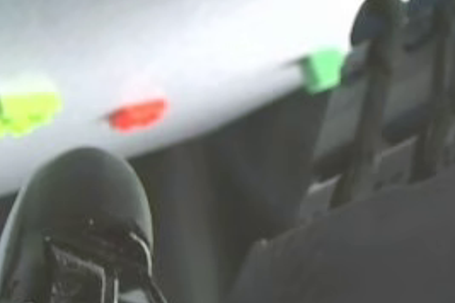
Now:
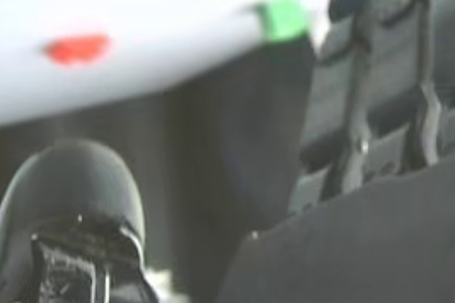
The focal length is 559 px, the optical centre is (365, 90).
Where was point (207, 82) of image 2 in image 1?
[245, 127]
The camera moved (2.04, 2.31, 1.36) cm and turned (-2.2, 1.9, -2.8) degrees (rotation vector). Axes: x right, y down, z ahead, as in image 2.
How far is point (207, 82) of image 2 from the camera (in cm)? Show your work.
Match in image 1: (245, 127)
Lens distortion: small
With the camera's turn undone = (245, 127) rotated by (2.2, -1.9, 2.8) degrees = (225, 99)
Shift in x = 225 - 207 = 18 px
Pixels from centre = 225 - 365 = -140 px
Depth = (focal length × move right - pixels from centre × move ahead) / shift = (559 × 2.04 - (-140) × 1.36) / 18 = (1140.36 - (-190.4)) / 18 = 1330.76 / 18 = 73.9 cm
